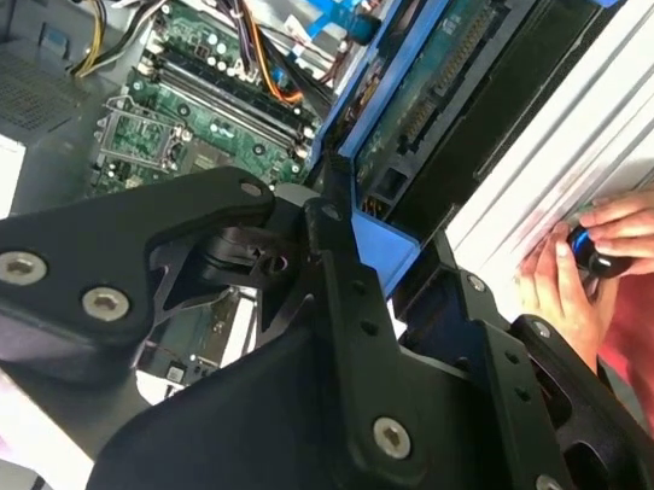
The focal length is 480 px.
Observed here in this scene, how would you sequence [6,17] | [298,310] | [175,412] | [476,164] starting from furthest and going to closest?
[6,17], [476,164], [298,310], [175,412]

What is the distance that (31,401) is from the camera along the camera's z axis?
63 millimetres

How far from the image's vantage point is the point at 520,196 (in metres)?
0.487

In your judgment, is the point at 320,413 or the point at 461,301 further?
the point at 461,301

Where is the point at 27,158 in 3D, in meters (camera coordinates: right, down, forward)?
(-0.196, -0.057, 0.316)

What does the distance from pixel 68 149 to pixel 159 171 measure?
94 mm

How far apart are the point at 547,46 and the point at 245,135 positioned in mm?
363

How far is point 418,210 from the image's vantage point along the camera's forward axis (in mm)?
134

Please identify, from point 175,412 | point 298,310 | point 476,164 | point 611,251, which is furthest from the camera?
point 611,251

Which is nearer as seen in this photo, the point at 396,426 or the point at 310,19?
the point at 396,426

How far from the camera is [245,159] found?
0.458m

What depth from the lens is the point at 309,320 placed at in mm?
89

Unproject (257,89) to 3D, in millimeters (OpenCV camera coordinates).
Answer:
(-61, -136, 417)

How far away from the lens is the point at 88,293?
68mm

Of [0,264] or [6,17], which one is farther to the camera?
[6,17]

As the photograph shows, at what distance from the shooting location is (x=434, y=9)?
0.419 ft

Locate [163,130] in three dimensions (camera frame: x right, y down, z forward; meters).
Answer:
(-0.150, -0.105, 0.442)

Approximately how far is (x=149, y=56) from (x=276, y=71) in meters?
0.112

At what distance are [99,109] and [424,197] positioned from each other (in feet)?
1.200

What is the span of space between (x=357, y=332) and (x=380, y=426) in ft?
0.057

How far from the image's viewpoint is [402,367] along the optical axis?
7.6 cm

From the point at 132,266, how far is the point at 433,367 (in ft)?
0.181

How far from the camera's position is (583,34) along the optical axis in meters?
0.107
